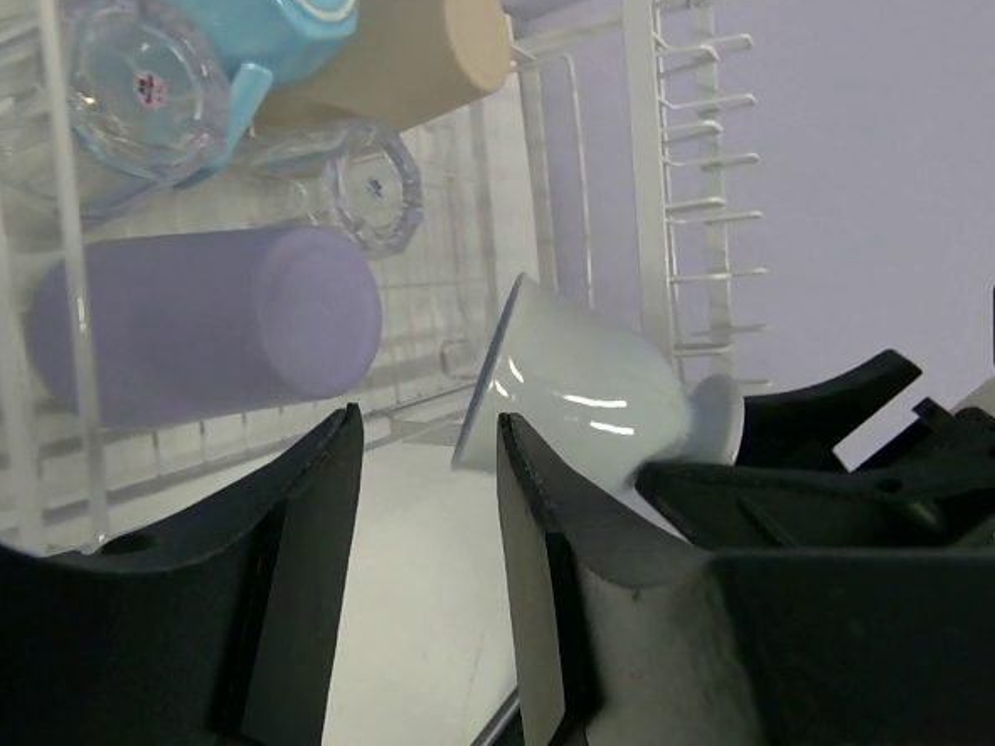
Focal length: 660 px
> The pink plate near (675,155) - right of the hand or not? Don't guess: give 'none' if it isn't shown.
none
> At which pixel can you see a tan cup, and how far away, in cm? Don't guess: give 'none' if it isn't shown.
(406,47), 32.1cm
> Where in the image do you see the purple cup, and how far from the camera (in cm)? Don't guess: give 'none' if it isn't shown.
(204,325), 21.5cm
